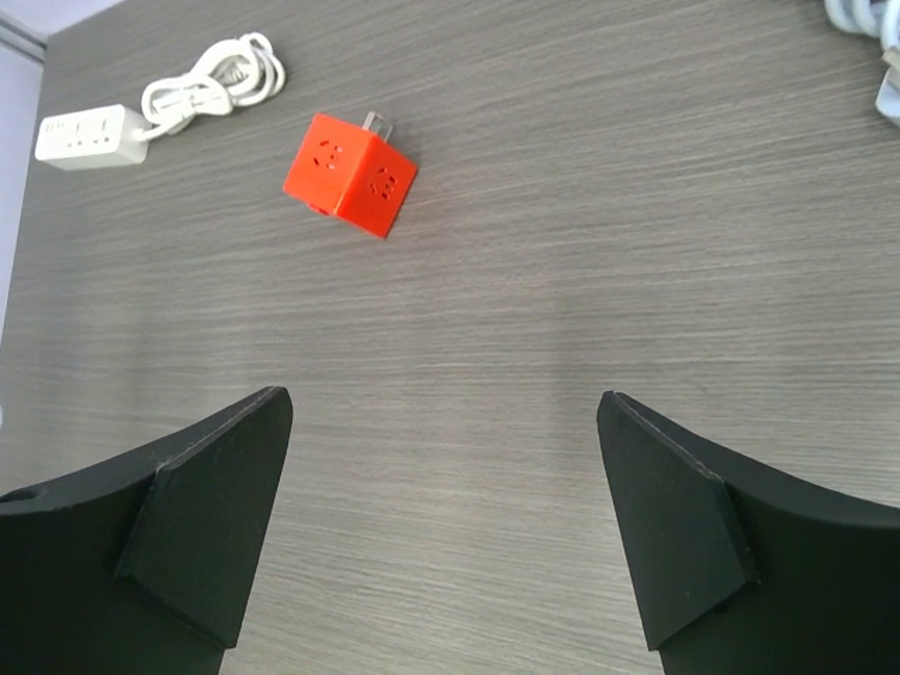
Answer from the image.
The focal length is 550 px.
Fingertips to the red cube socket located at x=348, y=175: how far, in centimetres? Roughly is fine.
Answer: 25
